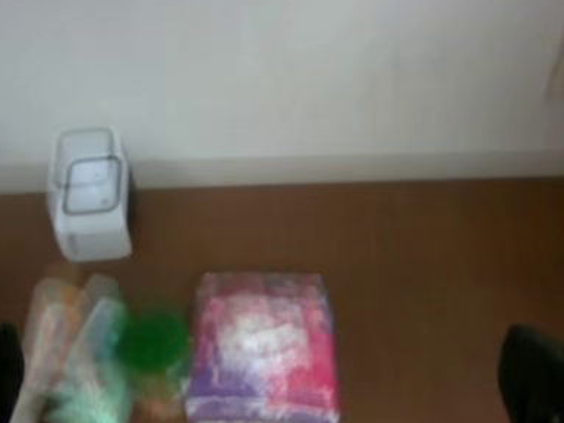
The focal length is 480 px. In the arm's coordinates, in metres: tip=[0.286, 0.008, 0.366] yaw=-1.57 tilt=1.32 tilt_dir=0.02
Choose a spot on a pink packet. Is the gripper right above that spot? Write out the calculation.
Pink packet: pixel (262, 353)
Spot straight below the gripper: below the picture
Gap right in the picture ≈ -0.018 m
Gap up in the picture ≈ 0.177 m
Picture right, in the arm's axes = (cos(yaw), sin(yaw)) = (cos(-1.57), sin(-1.57)) = (0.001, -1.000)
Picture up, in the arm's axes = (-sin(yaw), cos(yaw)) = (1.000, 0.001)
Move = gap right × picture right + gap up × picture up = -0.018 × (0.001, -1.000) + 0.177 × (1.000, 0.001) = (0.177, 0.018) m
Target = tip + move = (0.286, 0.008) + (0.177, 0.018) = (0.463, 0.026) m
Distance to move = √(0.177² + 0.018²) = 0.178 m
Lined up (within 0.02 m)? 0.178 ≥ 0.02, so no
